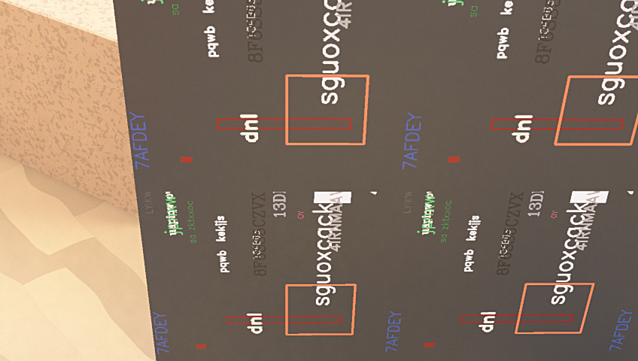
Report the depth value at the spot at (x=384, y=198). In millimetres, please.
The depth is 227 mm.
What is the depth value of the spot at (x=254, y=100) (millimetres)?
Approximately 209 mm.
Determine whether the spot at (x=281, y=175) is positioned at a distance of less than 350 mm from the camera.
Yes
Is the spot at (x=21, y=50) or the spot at (x=399, y=189) the nearer one?
Pretty sure it's the spot at (x=399, y=189).
How far does the camera sit from the spot at (x=270, y=131) (millimetres)?
Looks like 214 mm.
How far does the camera sit from the spot at (x=208, y=89) (millimetres)?
Close to 207 mm.
